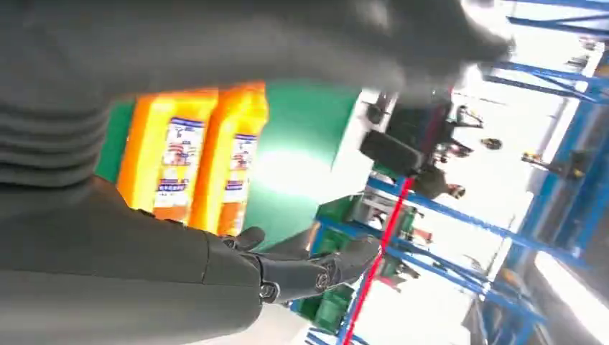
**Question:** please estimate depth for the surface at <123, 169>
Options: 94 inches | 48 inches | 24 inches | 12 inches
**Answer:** 12 inches

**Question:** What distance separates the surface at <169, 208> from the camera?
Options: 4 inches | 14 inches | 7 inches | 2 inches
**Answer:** 14 inches

